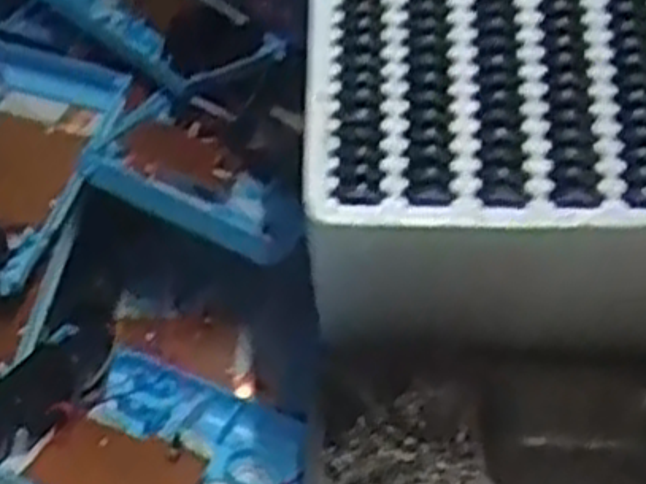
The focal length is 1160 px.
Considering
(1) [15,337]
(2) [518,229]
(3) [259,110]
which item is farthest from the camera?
(3) [259,110]

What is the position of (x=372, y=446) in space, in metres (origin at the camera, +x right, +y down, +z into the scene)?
(0.025, 0.103, 0.584)

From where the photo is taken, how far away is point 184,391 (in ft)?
2.051

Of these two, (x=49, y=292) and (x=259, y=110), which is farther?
(x=259, y=110)

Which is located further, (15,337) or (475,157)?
(15,337)

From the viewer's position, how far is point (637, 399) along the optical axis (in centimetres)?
63.4

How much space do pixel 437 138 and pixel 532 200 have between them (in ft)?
0.185

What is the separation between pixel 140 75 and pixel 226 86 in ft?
0.252

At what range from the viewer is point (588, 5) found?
0.603 metres

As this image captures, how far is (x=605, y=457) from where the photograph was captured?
635 millimetres

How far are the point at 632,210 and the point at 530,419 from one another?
0.175 m

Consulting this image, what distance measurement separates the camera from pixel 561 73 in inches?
22.67

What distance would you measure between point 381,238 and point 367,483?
0.123 m

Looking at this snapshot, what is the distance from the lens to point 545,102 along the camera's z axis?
568 millimetres

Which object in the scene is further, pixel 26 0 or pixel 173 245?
pixel 26 0

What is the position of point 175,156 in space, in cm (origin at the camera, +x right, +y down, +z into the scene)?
(-9.9, -5.8, 77.9)

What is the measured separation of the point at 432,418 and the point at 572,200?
0.133 meters

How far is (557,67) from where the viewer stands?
57.8cm

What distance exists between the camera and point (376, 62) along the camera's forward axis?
0.587 metres

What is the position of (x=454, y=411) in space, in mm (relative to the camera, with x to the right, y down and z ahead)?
(68, 88, 603)

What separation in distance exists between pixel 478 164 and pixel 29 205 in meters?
0.290

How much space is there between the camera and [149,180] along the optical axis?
27.31 inches

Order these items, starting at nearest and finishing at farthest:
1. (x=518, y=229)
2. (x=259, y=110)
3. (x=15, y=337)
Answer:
(x=518, y=229), (x=15, y=337), (x=259, y=110)
